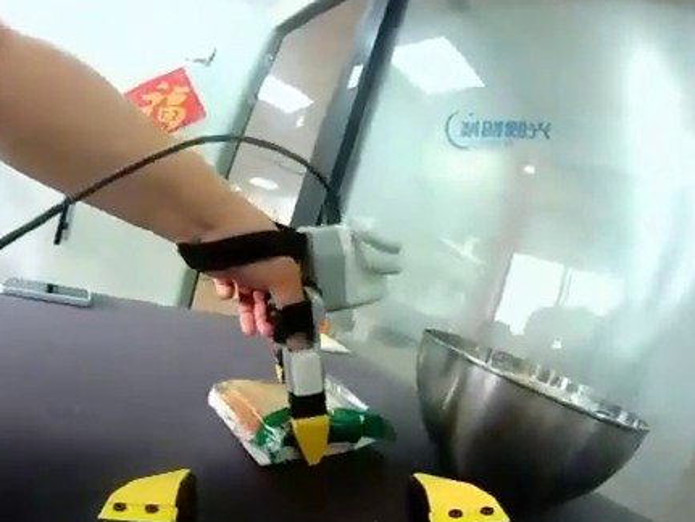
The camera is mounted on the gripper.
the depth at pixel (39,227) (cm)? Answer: roughly 116.4 cm
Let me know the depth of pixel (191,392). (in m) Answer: roughly 0.287 m
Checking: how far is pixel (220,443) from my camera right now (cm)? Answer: roughly 22.1 cm
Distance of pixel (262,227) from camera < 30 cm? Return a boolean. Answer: true
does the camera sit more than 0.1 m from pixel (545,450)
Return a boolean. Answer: true
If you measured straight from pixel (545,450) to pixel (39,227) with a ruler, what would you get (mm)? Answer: roughly 1934 mm
